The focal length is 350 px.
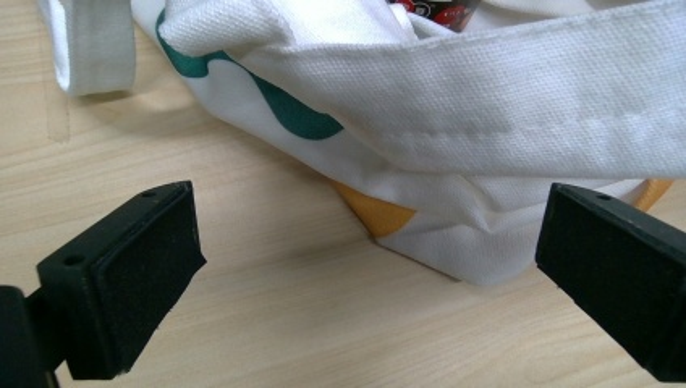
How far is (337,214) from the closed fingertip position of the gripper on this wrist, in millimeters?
54

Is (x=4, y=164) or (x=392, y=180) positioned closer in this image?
(x=392, y=180)

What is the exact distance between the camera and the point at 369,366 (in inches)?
5.73

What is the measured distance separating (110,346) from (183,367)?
93mm

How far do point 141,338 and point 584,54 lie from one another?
11.2 cm

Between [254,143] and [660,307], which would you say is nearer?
[660,307]

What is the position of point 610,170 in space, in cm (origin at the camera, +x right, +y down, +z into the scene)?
(6.7, -0.6, 8.7)

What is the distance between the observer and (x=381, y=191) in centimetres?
13.4

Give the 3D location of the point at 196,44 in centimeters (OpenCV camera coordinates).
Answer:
(-3.4, -3.5, 8.2)

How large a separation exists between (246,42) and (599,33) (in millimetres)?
79

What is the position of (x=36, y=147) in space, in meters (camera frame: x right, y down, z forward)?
(-0.143, -0.022, 0.162)

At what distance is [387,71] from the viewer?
79 millimetres

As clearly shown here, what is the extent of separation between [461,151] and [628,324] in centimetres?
5.0

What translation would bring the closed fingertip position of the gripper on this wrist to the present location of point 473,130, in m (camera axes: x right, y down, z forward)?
(0.022, -0.018, -0.026)

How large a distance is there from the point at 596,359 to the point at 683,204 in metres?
0.095

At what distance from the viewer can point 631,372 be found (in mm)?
154

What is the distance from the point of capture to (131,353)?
0.216 ft

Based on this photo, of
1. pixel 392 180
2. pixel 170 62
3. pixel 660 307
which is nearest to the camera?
pixel 660 307

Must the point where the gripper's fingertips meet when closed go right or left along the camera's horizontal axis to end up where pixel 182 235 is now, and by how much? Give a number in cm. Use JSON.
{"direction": "left", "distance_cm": 4.9}

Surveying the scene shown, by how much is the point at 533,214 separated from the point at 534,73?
0.061 metres

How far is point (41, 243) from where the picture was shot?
0.151 meters

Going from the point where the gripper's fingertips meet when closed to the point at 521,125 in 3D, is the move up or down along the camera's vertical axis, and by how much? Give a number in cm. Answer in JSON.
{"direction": "up", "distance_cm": 1.8}

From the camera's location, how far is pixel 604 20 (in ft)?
0.247

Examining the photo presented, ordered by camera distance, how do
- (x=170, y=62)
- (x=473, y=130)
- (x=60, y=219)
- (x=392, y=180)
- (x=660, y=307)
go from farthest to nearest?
(x=170, y=62) > (x=60, y=219) > (x=392, y=180) > (x=473, y=130) > (x=660, y=307)

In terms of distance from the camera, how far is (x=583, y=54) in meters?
0.078

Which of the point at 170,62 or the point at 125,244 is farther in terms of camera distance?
the point at 170,62

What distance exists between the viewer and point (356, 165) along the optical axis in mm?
135
